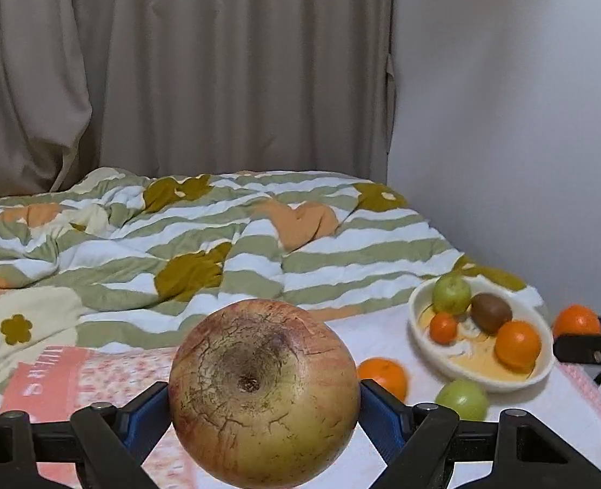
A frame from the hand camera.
A straight line from the bowl near x=535, y=371 to the large yellow-red apple near x=264, y=396 would be 16.6in long.
A straight line from the surface at x=109, y=81 to the surface at x=335, y=212 would be 33.6in long.
A straight line from the surface at x=518, y=385 to the surface at x=216, y=104 would be 51.6in long.
